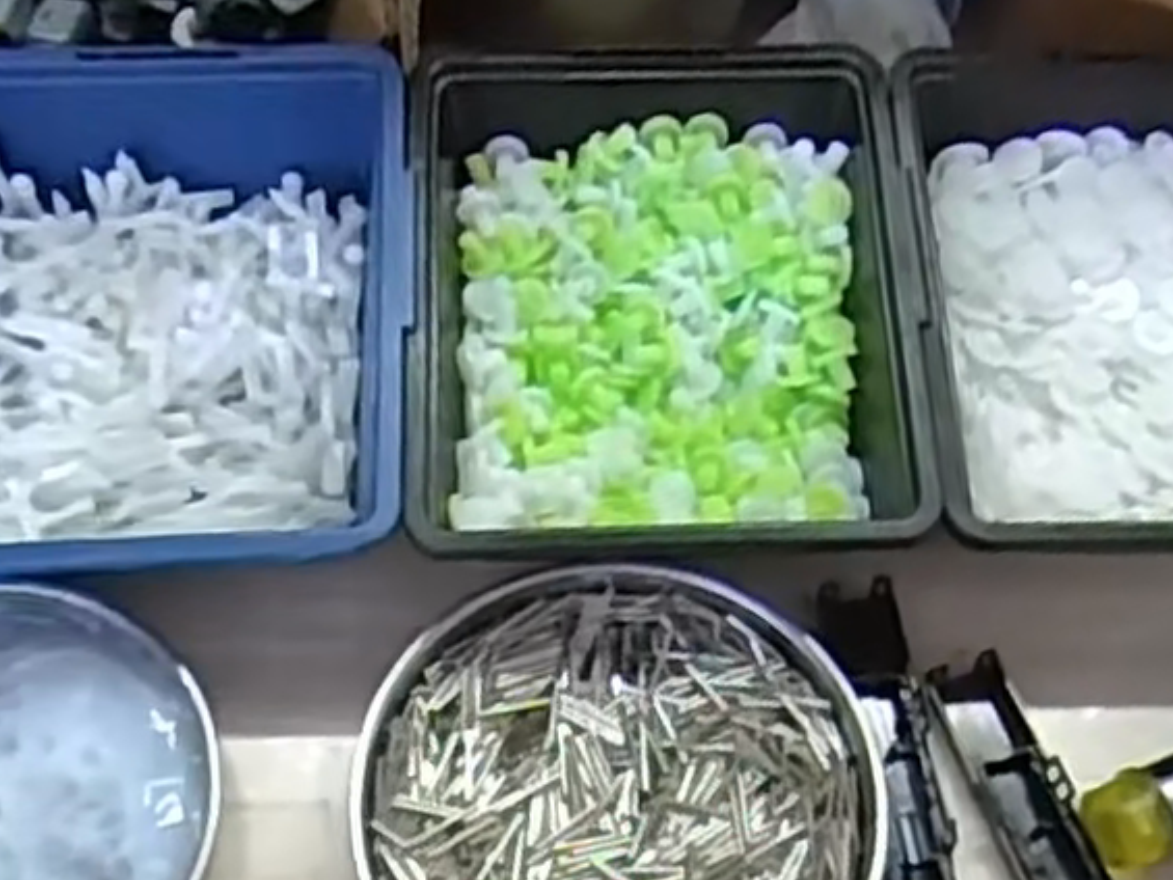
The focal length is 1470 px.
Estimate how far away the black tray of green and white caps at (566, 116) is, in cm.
44.0
